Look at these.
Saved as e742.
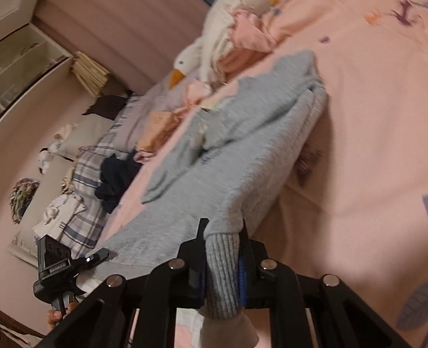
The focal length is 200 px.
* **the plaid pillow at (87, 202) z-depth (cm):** 83.8
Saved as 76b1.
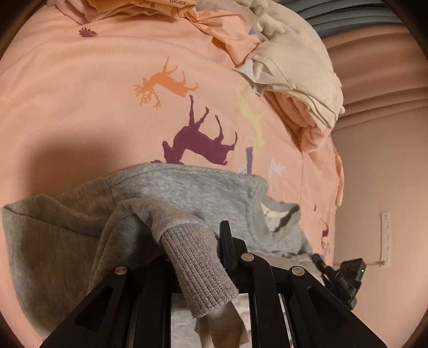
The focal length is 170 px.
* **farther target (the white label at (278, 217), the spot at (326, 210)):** spot at (326, 210)
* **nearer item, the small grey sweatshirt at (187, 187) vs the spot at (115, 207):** spot at (115, 207)
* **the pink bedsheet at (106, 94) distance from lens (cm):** 10.2
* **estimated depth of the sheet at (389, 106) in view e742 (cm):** 13.7
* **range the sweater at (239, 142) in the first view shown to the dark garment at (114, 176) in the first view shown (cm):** 61.9
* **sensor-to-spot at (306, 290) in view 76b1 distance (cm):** 5.1
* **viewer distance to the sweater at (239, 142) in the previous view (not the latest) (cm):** 31.3
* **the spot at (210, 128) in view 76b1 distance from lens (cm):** 18.3
